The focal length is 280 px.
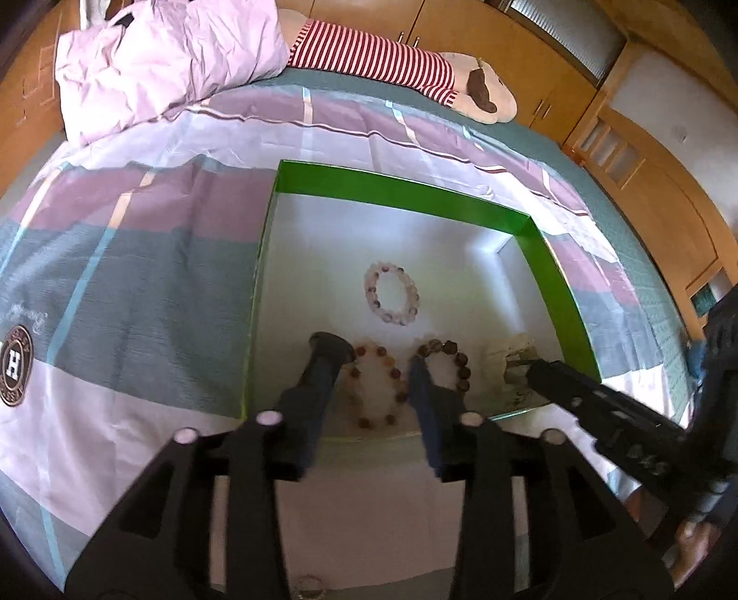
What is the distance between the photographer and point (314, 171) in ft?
0.719

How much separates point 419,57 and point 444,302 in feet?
2.844

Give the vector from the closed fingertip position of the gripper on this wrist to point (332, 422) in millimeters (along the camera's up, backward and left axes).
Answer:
(-54, -50, 25)

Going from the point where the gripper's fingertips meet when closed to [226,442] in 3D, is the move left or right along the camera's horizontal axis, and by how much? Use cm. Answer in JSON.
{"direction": "left", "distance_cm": 4.2}

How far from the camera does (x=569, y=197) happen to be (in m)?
0.591

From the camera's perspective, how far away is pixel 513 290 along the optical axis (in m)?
0.309

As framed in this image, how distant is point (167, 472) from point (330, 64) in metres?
0.930

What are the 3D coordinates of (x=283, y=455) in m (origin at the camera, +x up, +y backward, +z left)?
(-0.044, -0.066, 0.023)

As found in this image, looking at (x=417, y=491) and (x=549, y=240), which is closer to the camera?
(x=417, y=491)

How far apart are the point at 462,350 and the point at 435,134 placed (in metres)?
0.469

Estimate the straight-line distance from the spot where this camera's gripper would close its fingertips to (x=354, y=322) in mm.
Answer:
100

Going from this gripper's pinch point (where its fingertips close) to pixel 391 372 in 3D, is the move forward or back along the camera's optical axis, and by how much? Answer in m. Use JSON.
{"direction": "forward", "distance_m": 0.083}

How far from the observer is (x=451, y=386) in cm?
21.9

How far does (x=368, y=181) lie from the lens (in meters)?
0.234

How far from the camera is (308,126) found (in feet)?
1.311

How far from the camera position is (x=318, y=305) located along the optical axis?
0.228 m

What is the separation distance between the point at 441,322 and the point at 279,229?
0.175 m

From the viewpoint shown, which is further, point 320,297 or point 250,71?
point 250,71

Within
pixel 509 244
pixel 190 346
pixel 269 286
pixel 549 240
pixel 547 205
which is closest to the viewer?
pixel 190 346

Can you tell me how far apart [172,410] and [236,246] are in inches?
5.98

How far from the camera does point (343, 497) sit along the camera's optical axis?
15.2 centimetres

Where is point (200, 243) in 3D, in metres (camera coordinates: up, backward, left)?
(0.046, -0.225, 0.154)

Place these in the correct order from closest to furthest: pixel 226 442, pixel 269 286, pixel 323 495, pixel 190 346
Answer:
1. pixel 226 442
2. pixel 323 495
3. pixel 190 346
4. pixel 269 286

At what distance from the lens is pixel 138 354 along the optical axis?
0.157 meters

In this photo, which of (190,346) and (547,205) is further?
(547,205)

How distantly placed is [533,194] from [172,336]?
0.669m

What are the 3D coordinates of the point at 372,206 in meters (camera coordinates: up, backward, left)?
(0.082, -0.259, -0.004)
